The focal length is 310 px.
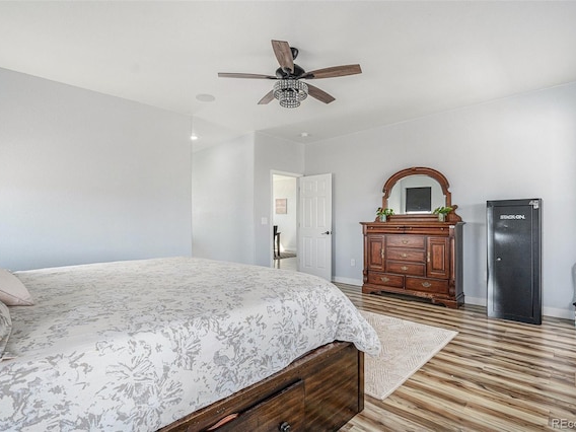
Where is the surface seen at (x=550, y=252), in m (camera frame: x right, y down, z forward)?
(2.98, 0.41, 3.51)

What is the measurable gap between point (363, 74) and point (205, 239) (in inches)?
174

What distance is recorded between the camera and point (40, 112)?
3.30 metres

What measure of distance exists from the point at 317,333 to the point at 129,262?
1931 millimetres

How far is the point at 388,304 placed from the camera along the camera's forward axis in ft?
13.3

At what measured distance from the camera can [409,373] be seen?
224 centimetres

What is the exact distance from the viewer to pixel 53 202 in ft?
11.0

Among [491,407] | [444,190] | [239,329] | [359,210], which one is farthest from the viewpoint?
[359,210]

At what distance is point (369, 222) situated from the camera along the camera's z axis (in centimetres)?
469

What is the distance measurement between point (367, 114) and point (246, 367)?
397 cm

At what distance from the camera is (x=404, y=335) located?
2960 mm

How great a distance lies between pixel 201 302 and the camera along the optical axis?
4.33 feet

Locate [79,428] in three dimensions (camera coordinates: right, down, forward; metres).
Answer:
(-0.55, 0.56, 0.84)

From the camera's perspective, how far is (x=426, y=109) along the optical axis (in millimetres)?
4191

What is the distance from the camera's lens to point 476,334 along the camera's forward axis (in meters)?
3.00

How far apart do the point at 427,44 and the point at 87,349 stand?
3.03 metres

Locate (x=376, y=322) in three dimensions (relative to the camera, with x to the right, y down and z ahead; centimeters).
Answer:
(95, 114, 332)

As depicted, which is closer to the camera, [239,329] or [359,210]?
[239,329]

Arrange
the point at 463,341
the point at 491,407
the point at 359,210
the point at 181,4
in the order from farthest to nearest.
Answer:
1. the point at 359,210
2. the point at 463,341
3. the point at 181,4
4. the point at 491,407

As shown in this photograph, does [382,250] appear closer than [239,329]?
No

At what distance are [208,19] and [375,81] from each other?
5.96 feet

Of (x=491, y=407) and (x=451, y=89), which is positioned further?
(x=451, y=89)

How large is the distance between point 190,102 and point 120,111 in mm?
823
